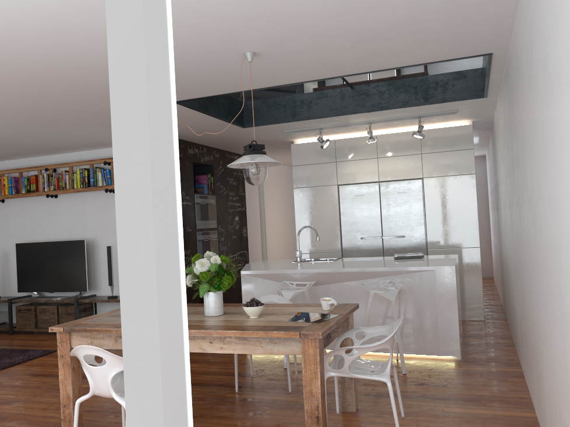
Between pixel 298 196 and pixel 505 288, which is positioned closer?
pixel 505 288

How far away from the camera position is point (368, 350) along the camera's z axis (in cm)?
309

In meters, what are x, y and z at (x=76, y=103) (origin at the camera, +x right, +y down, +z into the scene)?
(-1.84, -0.98, 4.59)

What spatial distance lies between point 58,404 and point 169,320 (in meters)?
3.72

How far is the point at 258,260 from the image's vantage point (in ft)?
29.8

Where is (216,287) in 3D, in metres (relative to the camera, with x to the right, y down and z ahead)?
(-0.46, 0.50, 3.48)

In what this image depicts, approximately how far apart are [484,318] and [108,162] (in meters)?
5.24

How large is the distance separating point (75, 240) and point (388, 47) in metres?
5.22

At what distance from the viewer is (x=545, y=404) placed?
9.18 ft

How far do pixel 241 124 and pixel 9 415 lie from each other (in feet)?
12.1

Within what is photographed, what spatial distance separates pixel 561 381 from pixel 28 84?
396cm

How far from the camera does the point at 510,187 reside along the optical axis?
4.39 metres

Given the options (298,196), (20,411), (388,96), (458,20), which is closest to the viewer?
(458,20)

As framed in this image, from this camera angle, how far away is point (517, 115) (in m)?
3.38

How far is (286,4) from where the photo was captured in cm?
276

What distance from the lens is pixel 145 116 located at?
1007 mm

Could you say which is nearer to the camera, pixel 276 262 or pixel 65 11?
pixel 65 11

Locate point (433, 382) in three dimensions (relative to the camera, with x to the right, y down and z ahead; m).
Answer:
(1.19, 1.36, 4.13)

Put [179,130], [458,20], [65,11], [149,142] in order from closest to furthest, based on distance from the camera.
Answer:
[149,142], [65,11], [458,20], [179,130]

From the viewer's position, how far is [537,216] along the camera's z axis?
2.66 m

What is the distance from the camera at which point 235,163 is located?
11.0 ft

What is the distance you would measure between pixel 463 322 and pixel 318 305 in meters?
3.33

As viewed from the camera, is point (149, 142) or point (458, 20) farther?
point (458, 20)
